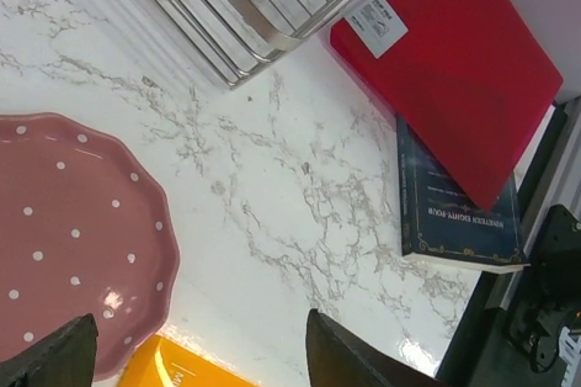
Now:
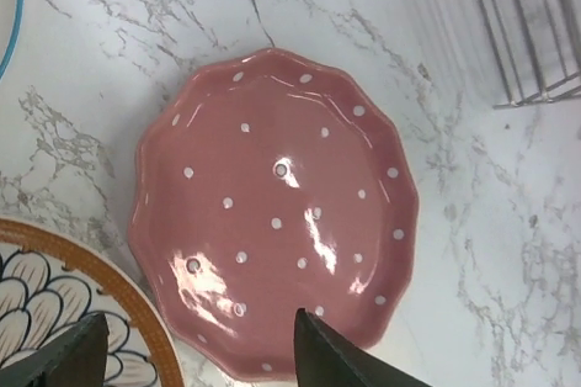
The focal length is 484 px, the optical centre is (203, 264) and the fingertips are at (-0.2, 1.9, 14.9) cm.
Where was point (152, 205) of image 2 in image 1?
out of view
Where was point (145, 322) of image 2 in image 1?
out of view
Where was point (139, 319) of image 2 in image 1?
out of view
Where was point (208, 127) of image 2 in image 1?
out of view
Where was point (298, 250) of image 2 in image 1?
[68, 271]
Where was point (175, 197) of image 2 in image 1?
out of view
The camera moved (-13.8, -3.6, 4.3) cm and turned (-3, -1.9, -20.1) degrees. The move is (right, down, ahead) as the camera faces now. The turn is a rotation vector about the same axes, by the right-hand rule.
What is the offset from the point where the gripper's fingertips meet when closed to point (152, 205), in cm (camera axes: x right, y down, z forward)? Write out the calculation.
In image 1: out of view, so can't triangulate
Depth ≈ 26.6 cm
Right of the camera = (x − centre x) × depth ÷ focal length = (152 − 203) × 26.6 ÷ 484 = -2.8 cm
Down from the camera = (y − centre y) × depth ÷ focal length = (205 − 264) × 26.6 ÷ 484 = -3.2 cm
From the fingertips = (right, down, depth) − fingertips = (-2.8, -3.2, 26.6) − (-0.2, 1.9, 14.9) = (-2.6, -5.1, 11.7) cm
Between the fingers? no
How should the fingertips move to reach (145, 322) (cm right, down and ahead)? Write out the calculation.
In image 1: out of view, so can't triangulate
Depth ≈ 24.2 cm
Right of the camera = (x − centre x) × depth ÷ focal length = (145 − 203) × 24.2 ÷ 484 = -2.9 cm
Down from the camera = (y − centre y) × depth ÷ focal length = (322 − 264) × 24.2 ÷ 484 = 2.9 cm
From the fingertips = (right, down, depth) − fingertips = (-2.9, 2.9, 24.2) − (-0.2, 1.9, 14.9) = (-2.7, 1.0, 9.3) cm
Between the fingers? no
